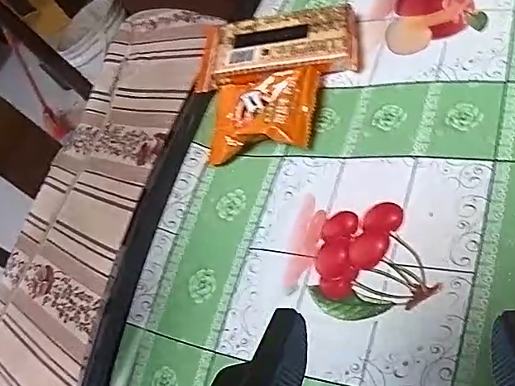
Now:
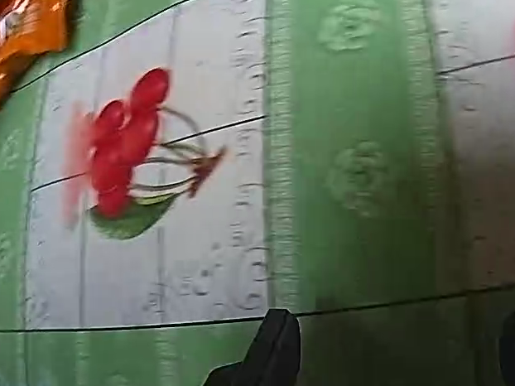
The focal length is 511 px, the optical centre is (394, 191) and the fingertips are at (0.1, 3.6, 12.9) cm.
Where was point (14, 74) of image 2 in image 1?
[247, 144]
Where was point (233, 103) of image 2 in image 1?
[452, 255]
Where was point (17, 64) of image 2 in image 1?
[255, 139]
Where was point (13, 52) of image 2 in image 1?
[259, 132]
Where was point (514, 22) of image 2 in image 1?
out of view
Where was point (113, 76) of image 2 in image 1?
[350, 190]
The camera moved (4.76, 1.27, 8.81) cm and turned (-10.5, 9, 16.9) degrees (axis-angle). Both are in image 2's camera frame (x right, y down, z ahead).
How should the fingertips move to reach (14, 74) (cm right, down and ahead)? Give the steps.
Match in image 1: (247, 144)
Lens distortion: too large to triangulate
Depth ≈ 22.0 cm
Right of the camera ≈ -21.1 cm
Down from the camera ≈ -6.5 cm
From the fingertips = (right, down, depth) - fingertips = (-21.1, -6.5, 22.0) - (0.1, 3.6, 12.9) = (-21.2, -10.1, 9.1) cm
Would the fingertips close on that exact spot? no
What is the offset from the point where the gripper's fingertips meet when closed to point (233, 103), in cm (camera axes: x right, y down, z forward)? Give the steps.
Match in image 1: (452, 255)
Lens distortion: small
Without the rotation = (452, 255) rotated by (10.5, -9, -16.9) degrees = (375, 154)
Disparity in x = 375 - 233 = 142 px
Pixels from centre = 375 - 394 = -19 px
Depth = (focal length * move right - pixels from centre * move ahead) / disparity = (511 * 4.76 - (-19) * 8.81) / 142 = (2432.36 - (-167.39)) / 142 = 2599.75 / 142 = 18.3 cm
Right of the camera ≈ -6.0 cm
Down from the camera ≈ -3.3 cm
From the fingertips = (right, down, depth) - fingertips = (-6.0, -3.3, 18.3) - (0.1, 3.6, 12.9) = (-6.1, -6.9, 5.4) cm
Would the fingertips close on that exact spot? no
